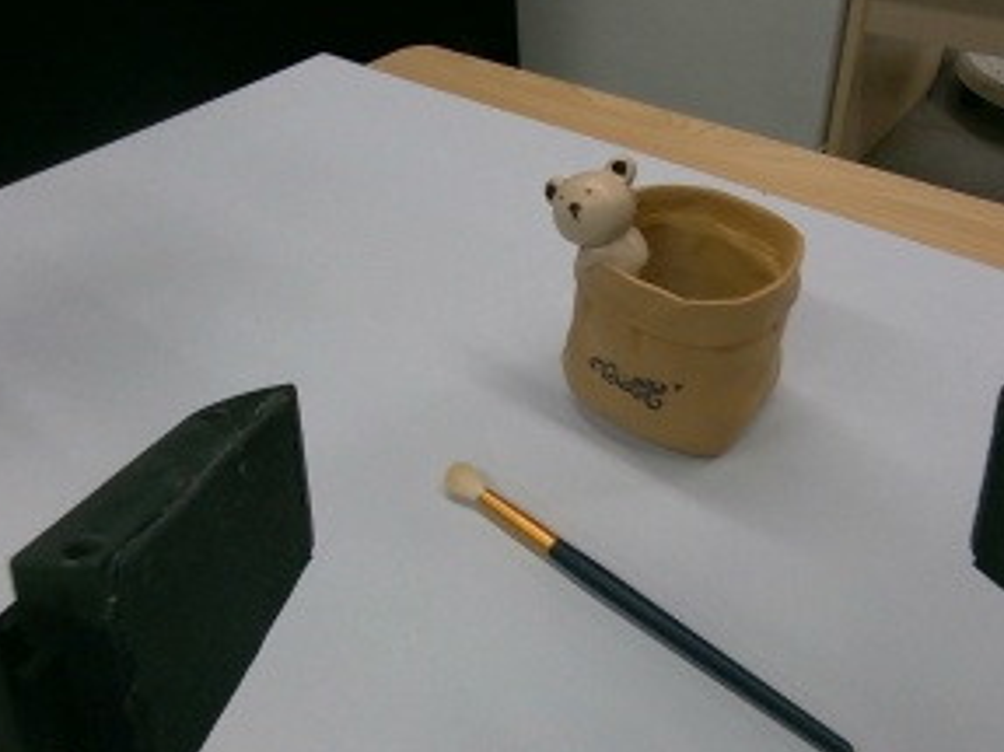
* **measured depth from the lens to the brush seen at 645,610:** 0.238 m
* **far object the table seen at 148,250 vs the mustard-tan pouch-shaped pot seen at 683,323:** the table
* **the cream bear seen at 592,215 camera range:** 0.240 m
